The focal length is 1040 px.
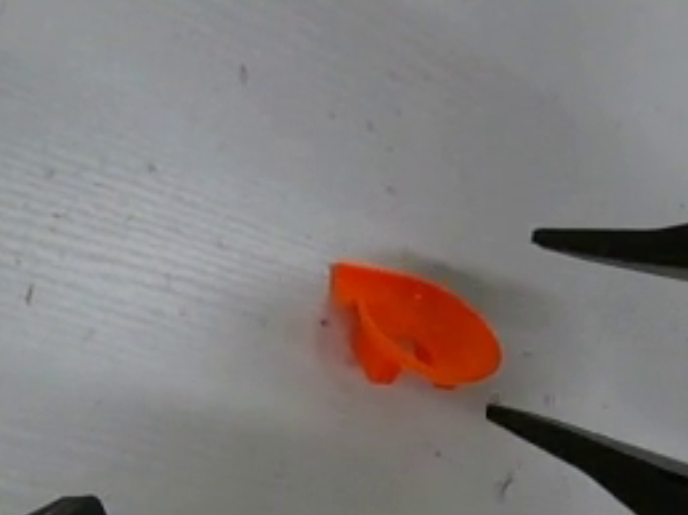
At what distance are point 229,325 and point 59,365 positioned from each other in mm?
48

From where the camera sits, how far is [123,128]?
0.28 metres

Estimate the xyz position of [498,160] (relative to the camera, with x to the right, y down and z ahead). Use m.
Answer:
(0.052, -0.032, 0.354)

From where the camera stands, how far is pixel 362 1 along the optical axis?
33.1 cm

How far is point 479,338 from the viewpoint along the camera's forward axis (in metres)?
0.32

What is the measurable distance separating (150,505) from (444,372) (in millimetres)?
92

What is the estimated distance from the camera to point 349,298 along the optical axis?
12.15 inches

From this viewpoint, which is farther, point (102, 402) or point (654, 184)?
point (654, 184)

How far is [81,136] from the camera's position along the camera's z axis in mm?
276

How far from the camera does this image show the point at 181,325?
285 mm

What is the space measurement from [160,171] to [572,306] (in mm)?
157

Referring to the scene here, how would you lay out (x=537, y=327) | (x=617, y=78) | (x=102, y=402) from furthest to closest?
(x=617, y=78) > (x=537, y=327) > (x=102, y=402)

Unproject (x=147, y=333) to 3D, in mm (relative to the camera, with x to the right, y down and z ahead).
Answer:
(-51, 20, 279)

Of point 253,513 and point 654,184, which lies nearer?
point 253,513

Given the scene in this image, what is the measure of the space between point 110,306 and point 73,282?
0.43 inches

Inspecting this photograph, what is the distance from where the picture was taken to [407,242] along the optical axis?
0.33 m

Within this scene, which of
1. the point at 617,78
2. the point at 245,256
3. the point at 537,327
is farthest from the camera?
the point at 617,78

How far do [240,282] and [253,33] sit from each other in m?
0.07

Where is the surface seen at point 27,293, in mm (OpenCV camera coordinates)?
(-77, 10, 264)

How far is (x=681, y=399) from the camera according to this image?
39.4 cm

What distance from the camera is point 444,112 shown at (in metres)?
0.34

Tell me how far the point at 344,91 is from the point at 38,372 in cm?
12.4
